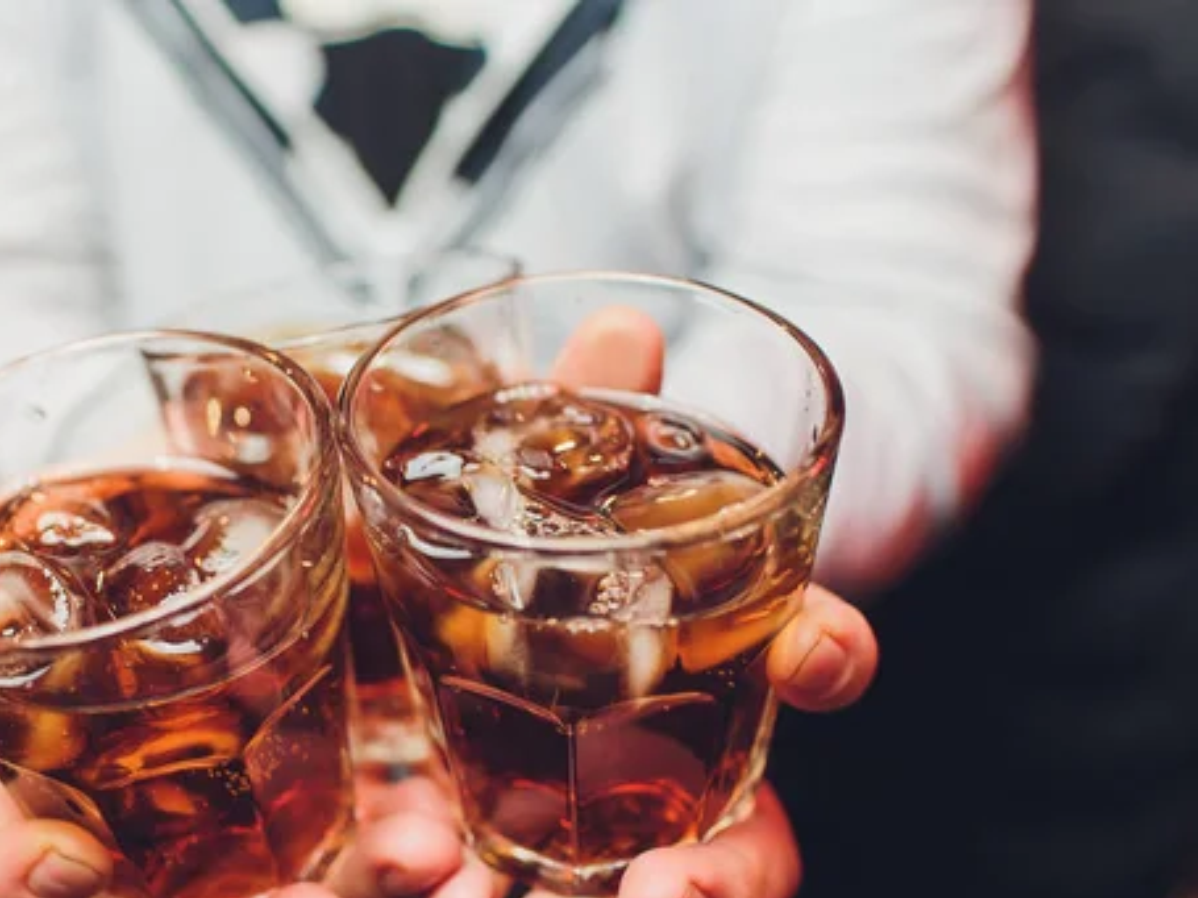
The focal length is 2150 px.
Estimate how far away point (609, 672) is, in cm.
36.2
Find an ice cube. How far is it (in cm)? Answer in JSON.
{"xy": [6, 596], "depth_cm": 36.7}
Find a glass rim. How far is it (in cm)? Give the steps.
Position in the image: (606, 541)
Edges: (343, 420), (838, 430)
Size in pixels = √((838 − 343)² + (430 − 420)²) = 495 px
True size ≈ 8.0 cm
Depth = focal length × true size / size in pixels = 2150 × 8.0 / 495 = 34.7 cm
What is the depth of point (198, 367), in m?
0.40
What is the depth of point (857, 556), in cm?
48.6
